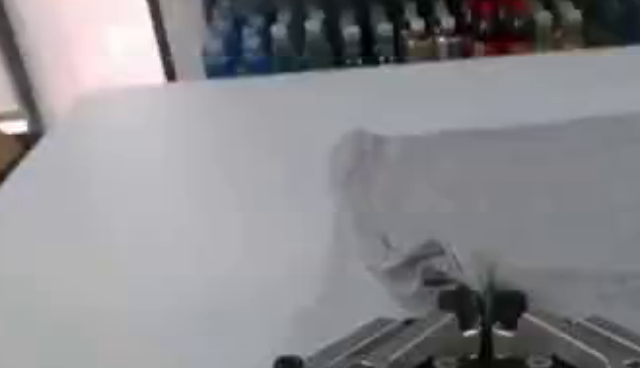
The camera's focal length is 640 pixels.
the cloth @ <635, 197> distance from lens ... 41 cm
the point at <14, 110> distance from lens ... 226 cm
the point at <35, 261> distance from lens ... 44 cm
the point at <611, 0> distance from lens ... 126 cm
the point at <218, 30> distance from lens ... 147 cm
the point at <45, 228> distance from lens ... 47 cm
